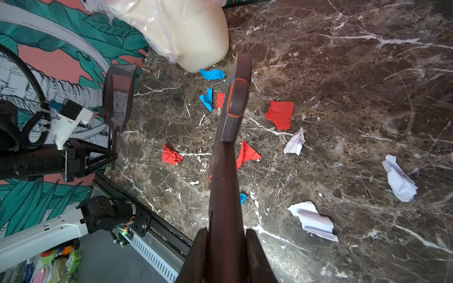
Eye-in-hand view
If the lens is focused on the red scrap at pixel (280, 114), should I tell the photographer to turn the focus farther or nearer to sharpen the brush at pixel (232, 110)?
Nearer
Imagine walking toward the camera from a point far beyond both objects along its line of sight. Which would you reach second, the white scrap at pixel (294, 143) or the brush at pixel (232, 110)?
The brush
